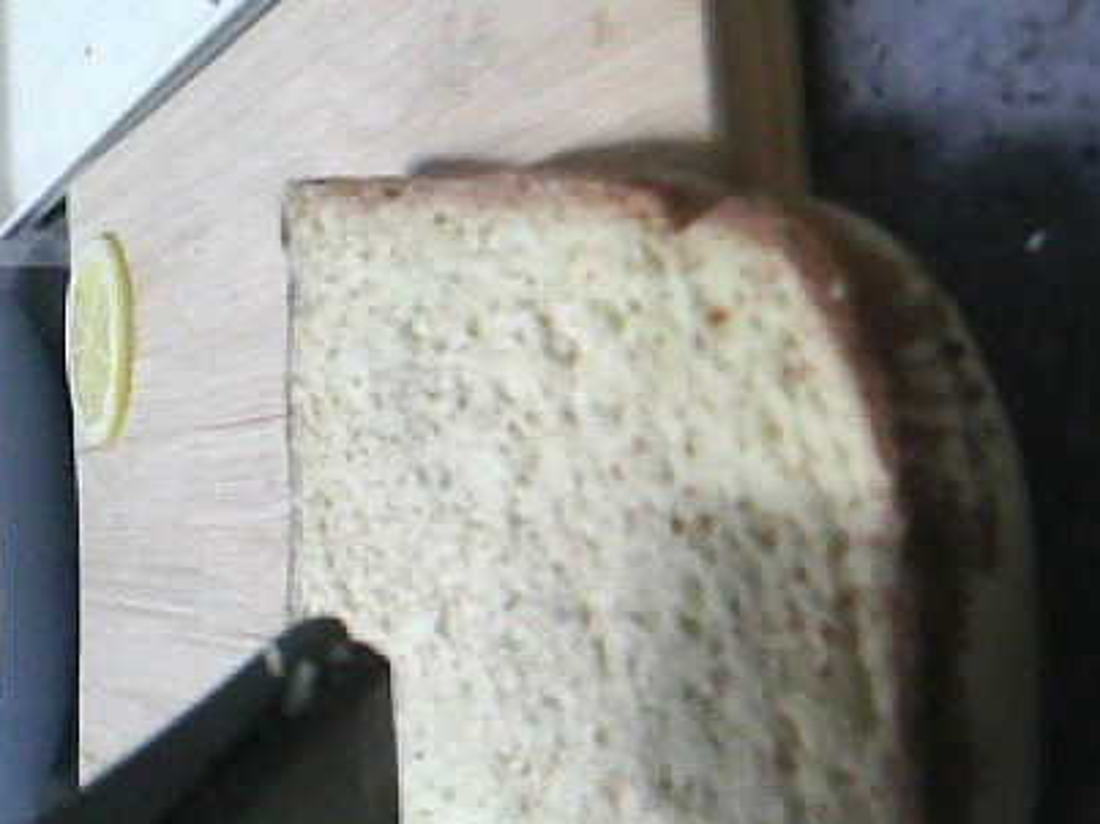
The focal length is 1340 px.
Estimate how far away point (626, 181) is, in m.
0.149
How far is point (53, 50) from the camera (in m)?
0.493
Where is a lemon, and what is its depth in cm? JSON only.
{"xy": [96, 304], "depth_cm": 37.4}
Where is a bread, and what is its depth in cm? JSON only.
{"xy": [656, 481], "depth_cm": 14.3}
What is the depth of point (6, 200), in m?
0.541
